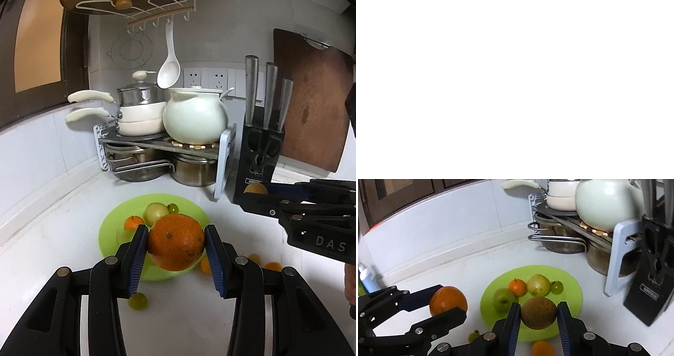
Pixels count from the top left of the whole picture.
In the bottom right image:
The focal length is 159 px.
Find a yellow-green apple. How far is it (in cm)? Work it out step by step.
Pixel: (537, 284)
Edges: (526, 285), (550, 285)
Size in the image = 550 - 526 = 24 px
Physical size ≈ 5.1 cm
Depth = focal length · physical size / size in the image = 159 · 5.1 / 24 = 33.8 cm
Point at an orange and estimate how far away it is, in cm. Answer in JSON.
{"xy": [448, 300], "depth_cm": 12.7}
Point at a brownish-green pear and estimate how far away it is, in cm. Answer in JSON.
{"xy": [539, 312], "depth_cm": 10.7}
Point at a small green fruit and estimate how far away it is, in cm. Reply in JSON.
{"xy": [556, 287], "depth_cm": 34.0}
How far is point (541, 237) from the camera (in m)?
0.451
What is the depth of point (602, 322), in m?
0.276
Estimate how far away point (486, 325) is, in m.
0.299
